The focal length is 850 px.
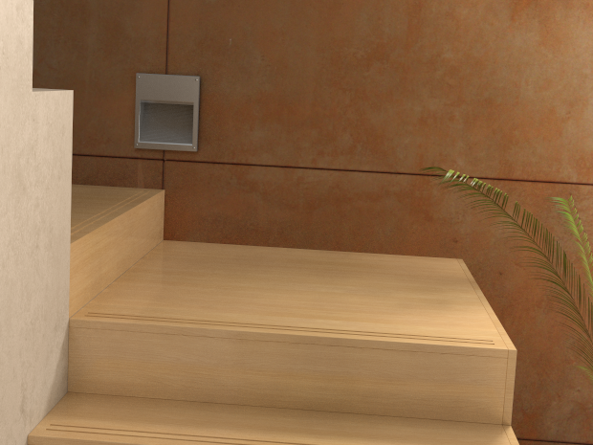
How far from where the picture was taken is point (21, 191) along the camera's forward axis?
1.67 metres

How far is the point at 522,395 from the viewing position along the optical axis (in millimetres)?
3015

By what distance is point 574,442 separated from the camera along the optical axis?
303 cm

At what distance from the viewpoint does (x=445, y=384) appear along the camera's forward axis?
6.53 ft

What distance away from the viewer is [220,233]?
118 inches

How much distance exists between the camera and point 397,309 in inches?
88.9

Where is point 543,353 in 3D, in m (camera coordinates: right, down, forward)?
(0.86, 0.46, 2.98)

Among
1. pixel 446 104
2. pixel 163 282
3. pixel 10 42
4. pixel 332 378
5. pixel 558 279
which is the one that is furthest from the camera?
pixel 446 104

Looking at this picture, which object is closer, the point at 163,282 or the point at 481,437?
the point at 481,437

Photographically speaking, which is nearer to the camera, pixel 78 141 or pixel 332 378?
pixel 332 378

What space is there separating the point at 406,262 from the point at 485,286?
0.32 m

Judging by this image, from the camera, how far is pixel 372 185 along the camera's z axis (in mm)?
2926

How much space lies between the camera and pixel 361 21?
284cm

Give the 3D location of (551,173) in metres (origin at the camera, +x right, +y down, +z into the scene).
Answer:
(0.87, -0.17, 2.88)

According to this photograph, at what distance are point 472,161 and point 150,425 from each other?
4.94ft

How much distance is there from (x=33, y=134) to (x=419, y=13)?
1547 millimetres

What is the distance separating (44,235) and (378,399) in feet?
2.78

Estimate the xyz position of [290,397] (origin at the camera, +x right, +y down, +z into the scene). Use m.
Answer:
(-0.01, 0.41, 2.02)

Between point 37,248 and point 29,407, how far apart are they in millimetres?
335

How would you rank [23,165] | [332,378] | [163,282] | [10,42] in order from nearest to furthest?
[10,42] < [23,165] < [332,378] < [163,282]

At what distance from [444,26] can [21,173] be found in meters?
1.65

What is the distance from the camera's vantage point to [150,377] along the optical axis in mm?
2036

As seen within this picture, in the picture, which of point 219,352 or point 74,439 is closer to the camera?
point 74,439
